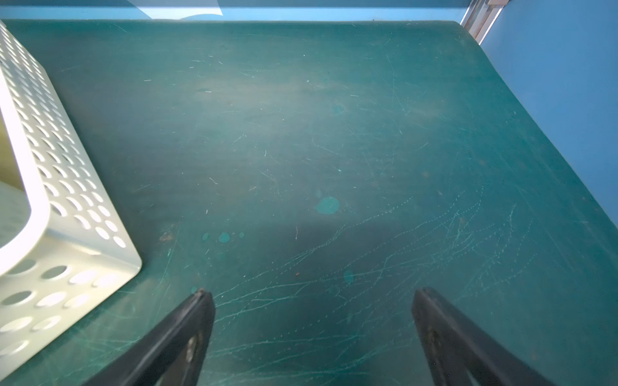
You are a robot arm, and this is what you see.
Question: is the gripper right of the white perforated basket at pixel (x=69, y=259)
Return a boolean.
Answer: True

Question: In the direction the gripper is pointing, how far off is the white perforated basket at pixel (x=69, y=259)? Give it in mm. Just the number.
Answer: 21

